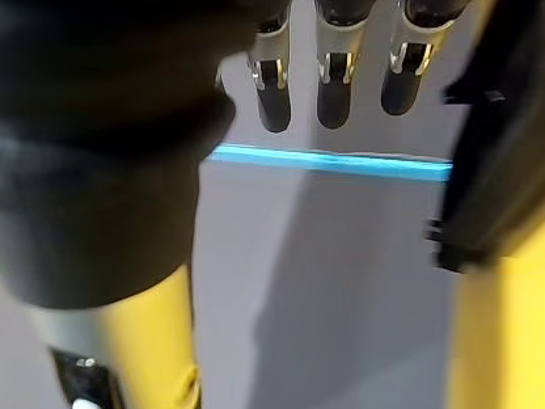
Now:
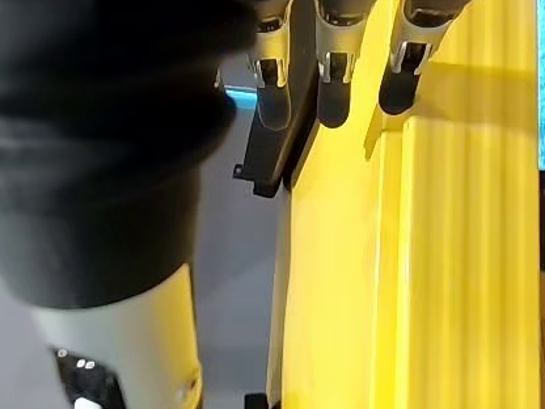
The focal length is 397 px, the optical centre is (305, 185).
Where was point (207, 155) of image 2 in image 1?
on the gripper
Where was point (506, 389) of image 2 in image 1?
out of view
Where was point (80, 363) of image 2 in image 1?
on the gripper
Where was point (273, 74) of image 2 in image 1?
on the gripper
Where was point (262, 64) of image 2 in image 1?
on the gripper
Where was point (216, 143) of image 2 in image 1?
on the gripper
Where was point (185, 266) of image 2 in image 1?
on the gripper
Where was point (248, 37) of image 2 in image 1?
on the gripper
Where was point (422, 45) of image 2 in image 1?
on the gripper
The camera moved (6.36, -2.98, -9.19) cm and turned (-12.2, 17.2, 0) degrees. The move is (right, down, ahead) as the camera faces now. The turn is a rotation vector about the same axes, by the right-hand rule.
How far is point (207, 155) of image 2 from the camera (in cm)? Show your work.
Match in image 1: it moves with the camera, so can't triangulate
Estimated depth ~ 6.8 cm
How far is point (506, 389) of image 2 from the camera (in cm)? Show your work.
Match in image 1: out of view, so can't triangulate
Estimated depth ~ 12.4 cm
